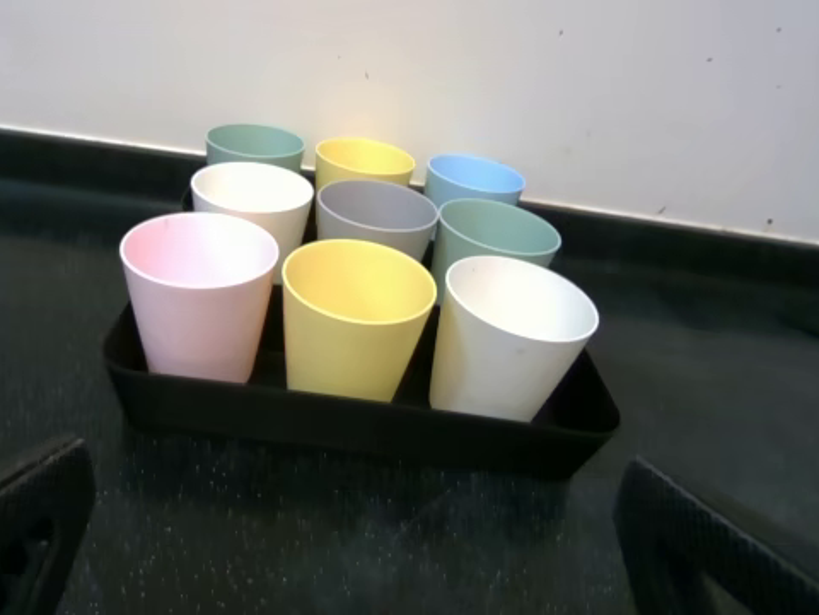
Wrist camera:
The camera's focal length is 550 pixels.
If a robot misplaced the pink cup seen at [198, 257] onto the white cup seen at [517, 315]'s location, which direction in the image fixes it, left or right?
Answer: left
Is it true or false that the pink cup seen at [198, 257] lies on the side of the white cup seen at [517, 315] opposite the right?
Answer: true
